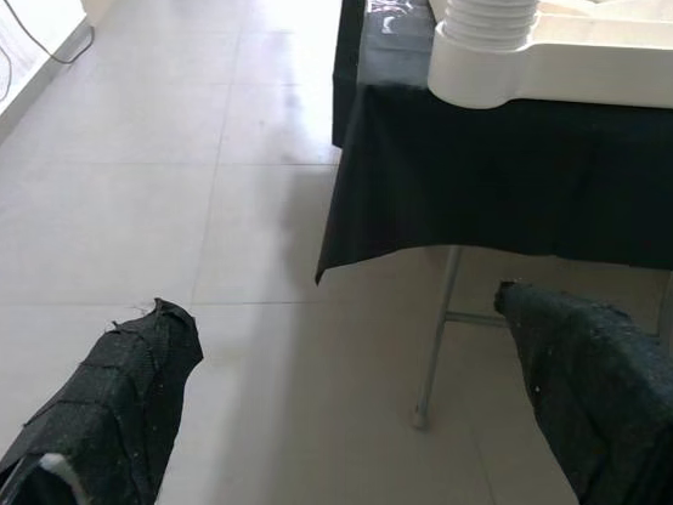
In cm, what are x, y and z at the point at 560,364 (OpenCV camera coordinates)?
(3.7, 1.9, 8.2)

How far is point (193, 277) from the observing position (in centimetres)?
112.8

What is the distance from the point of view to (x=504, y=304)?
10.4cm

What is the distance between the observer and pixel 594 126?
339 mm

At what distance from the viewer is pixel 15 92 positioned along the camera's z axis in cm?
150.8

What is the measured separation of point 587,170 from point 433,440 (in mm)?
659

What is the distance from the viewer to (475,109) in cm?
34.0

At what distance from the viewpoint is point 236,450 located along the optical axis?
0.857m

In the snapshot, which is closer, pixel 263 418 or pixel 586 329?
pixel 586 329

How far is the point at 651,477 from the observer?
64mm

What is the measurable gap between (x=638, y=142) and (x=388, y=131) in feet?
0.559

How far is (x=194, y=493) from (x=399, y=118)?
73.5 cm

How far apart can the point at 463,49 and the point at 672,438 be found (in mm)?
300

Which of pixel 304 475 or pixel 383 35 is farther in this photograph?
pixel 304 475

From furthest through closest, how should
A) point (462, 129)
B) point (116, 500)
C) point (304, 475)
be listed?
1. point (304, 475)
2. point (462, 129)
3. point (116, 500)

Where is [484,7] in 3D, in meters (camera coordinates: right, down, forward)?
(0.089, -0.149, 0.299)

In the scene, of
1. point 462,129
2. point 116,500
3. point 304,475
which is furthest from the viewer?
point 304,475

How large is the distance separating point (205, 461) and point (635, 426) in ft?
2.922

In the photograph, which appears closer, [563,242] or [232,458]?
[563,242]

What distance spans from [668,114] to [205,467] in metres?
0.819

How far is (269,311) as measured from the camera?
3.511 feet

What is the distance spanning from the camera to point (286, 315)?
1.068 m

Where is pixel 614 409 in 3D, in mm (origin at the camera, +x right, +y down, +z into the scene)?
(39, 22, 69)
